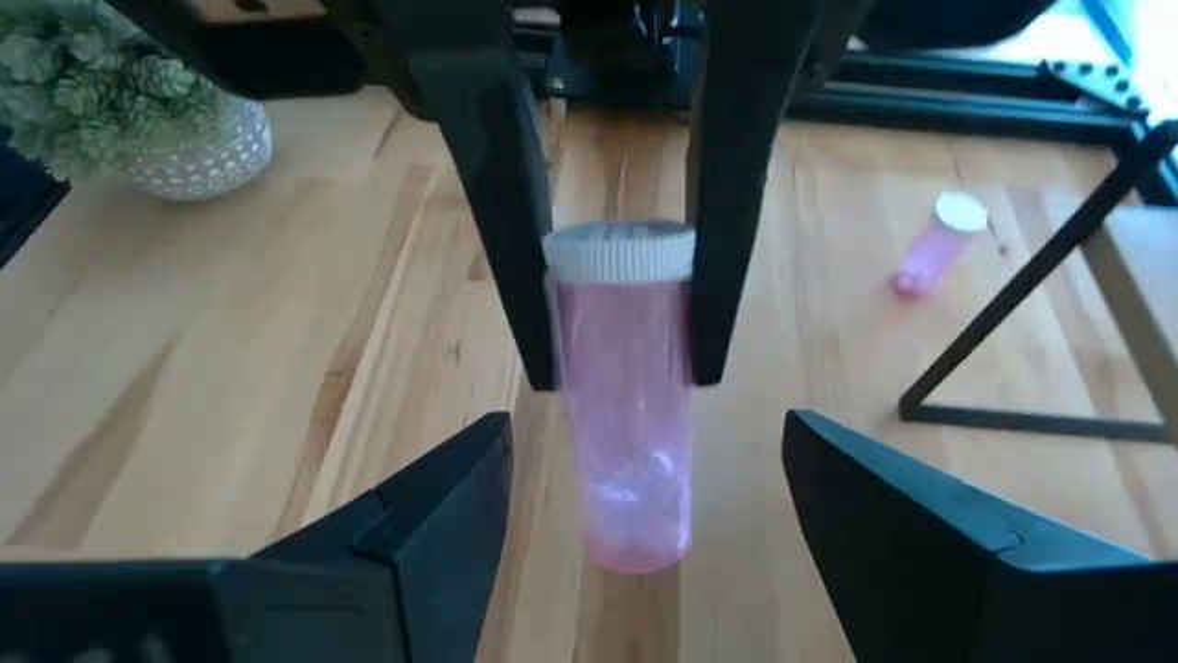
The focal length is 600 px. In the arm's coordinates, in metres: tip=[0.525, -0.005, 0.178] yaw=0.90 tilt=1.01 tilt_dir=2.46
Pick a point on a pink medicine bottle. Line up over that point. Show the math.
Pink medicine bottle: pixel (619, 415)
Spot straight below the gripper: (650, 479)
Error right in the picture ≈ -0.007 m
Error up in the picture ≈ 0.007 m
Picture right, in the arm's axes = (cos(yaw), sin(yaw)) = (cos(0.90), sin(0.90)) = (0.622, 0.783)
Picture up, in the arm's axes = (-sin(yaw), cos(yaw)) = (-0.783, 0.622)
Move = error right × picture right + error up × picture up = -0.007 × (0.622, 0.783) + 0.007 × (-0.783, 0.622) = (-0.010, -0.001) m
Target = tip + move = (0.525, -0.005) + (-0.010, -0.001) = (0.515, -0.006) m
Distance to move = √((-0.010)² + (-0.001)²) = 0.010 m
Lined up before the move (within 0.02 m)? 0.010 < 0.02, so yes
